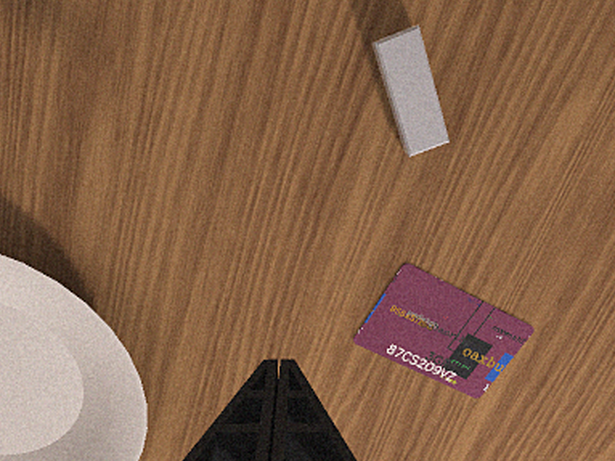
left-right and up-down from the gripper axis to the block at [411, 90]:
Right 0.055 m, up 0.092 m.
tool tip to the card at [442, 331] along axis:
0.080 m.
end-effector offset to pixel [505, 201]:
Right 0.107 m, up 0.039 m, forward 0.083 m.
